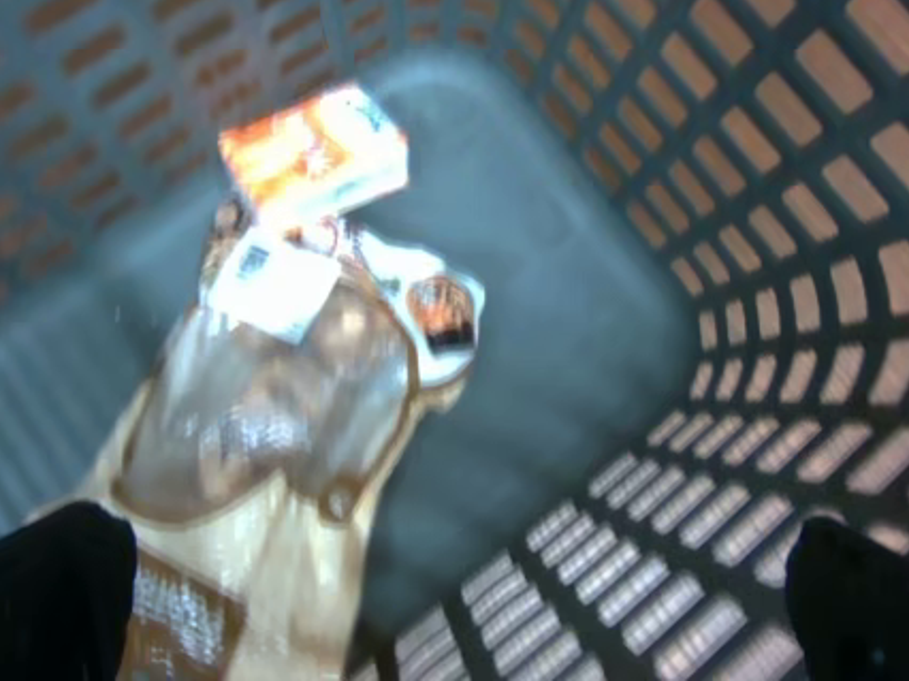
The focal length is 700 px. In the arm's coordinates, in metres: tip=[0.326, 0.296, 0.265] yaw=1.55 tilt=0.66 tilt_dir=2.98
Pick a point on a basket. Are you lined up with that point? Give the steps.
Basket: at (767, 118)
Going straight down, the gripper lands at: (403, 470)
Offset right in the image ≈ 0.116 m
Offset up in the image ≈ 0.121 m
Image right, in the arm's axes = (cos(yaw), sin(yaw)) = (cos(1.55), sin(1.55)) = (0.021, 1.000)
Image up, in the arm's axes = (-sin(yaw), cos(yaw)) = (-1.000, 0.021)
Move = offset right × image right + offset up × image up = 0.116 × (0.021, 1.000) + 0.121 × (-1.000, 0.021) = (-0.119, 0.119) m
New position = tip + move = (0.326, 0.296) + (-0.119, 0.119) = (0.207, 0.415) m
Length of the move = √((-0.119)² + 0.119²) = 0.168 m
Lined up (within 0.02 m)? 0.168 ≥ 0.02, so no
